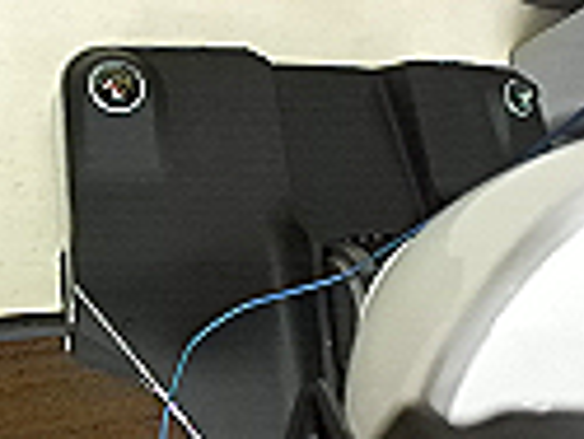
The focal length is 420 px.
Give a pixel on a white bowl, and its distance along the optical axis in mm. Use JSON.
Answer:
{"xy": [534, 291], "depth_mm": 151}

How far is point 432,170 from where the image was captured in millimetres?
549

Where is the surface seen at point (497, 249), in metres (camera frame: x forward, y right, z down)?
(0.152, 0.072, 0.011)

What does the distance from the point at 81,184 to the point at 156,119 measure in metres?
0.101

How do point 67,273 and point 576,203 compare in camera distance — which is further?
point 67,273

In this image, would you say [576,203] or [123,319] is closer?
[576,203]

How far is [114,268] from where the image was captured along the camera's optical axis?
0.388 m

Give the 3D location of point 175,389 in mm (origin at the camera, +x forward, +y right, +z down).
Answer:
(373, -104, 152)

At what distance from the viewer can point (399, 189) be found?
1.832ft

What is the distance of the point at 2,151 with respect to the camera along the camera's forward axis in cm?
62.8

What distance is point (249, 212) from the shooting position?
1.441 feet

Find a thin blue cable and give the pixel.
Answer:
(273,296)

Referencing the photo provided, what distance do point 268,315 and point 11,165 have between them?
1.629 feet

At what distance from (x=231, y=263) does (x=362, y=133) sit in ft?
0.870

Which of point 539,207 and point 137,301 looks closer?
point 539,207

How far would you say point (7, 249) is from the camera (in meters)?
0.616

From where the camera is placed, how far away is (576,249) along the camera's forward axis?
15.3 cm

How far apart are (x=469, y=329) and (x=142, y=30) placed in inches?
29.04

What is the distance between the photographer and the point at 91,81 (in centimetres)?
41.0
